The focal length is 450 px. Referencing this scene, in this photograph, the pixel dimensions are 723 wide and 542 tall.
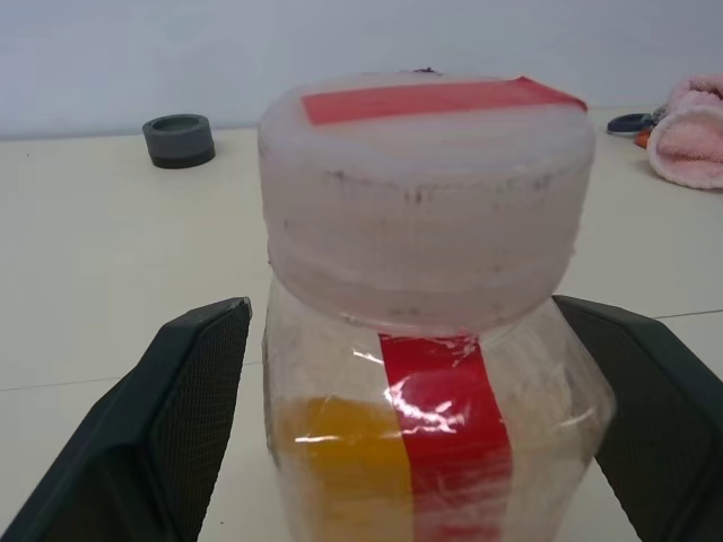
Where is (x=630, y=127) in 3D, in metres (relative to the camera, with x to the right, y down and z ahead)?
(0.298, -0.161, 0.493)

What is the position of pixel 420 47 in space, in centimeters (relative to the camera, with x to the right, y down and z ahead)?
(6.6, -25.9, 51.4)

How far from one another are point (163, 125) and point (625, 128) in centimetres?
50.4

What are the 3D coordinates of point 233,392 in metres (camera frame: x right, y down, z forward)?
(-0.026, 0.025, 0.090)

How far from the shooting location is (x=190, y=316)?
0.082 m

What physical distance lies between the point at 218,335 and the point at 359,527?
0.041 m

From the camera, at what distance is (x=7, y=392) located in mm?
219

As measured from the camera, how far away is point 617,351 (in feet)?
0.246

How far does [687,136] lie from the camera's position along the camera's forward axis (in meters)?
0.414

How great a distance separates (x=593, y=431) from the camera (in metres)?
0.071

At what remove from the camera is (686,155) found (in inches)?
16.26

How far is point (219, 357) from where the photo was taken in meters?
0.081

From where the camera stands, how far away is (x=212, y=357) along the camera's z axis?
0.077 m

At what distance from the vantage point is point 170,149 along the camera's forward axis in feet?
1.427
